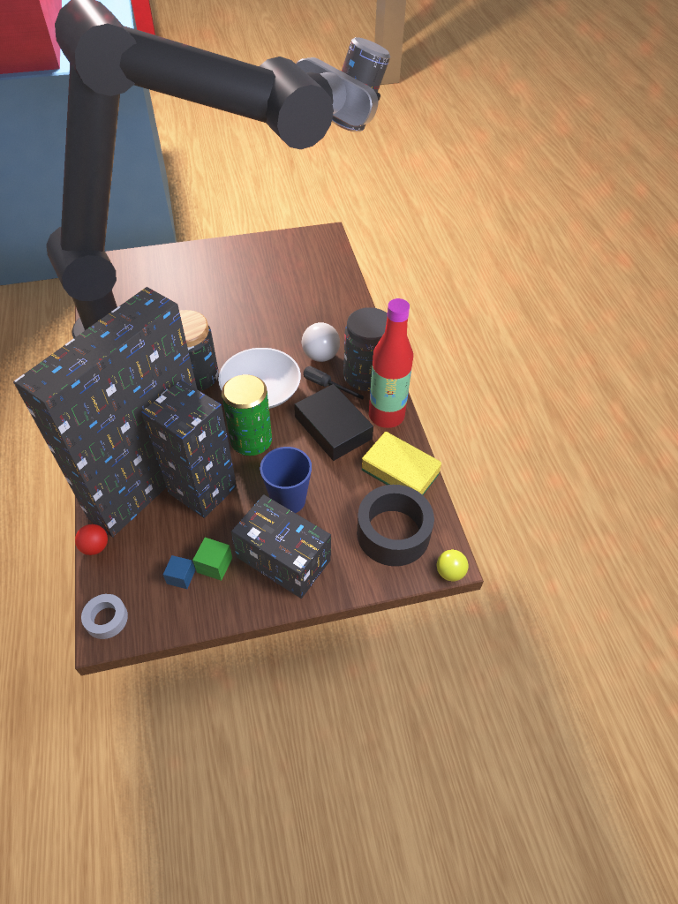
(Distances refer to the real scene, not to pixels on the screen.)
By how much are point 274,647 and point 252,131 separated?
2246mm

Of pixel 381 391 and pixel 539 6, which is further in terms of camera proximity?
pixel 539 6

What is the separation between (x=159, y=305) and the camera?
2.715 feet

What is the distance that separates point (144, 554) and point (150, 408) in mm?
222

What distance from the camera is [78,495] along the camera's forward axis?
92.4cm

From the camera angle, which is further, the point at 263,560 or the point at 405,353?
the point at 405,353

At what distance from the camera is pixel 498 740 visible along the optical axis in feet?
4.567

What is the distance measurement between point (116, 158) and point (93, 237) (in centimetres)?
113.7

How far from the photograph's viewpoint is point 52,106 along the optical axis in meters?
1.826

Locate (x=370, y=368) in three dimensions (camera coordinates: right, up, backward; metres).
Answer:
(0.051, 0.135, -1.091)

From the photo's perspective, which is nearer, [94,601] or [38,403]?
[38,403]

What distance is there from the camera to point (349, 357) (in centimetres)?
109.4

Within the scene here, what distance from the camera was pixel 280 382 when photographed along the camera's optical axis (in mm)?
1145

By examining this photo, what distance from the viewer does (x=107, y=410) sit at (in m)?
0.820

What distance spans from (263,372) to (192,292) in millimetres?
260

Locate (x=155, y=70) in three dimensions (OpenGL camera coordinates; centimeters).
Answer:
(-23.3, 48.5, -85.6)

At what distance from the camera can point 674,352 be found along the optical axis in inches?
82.01
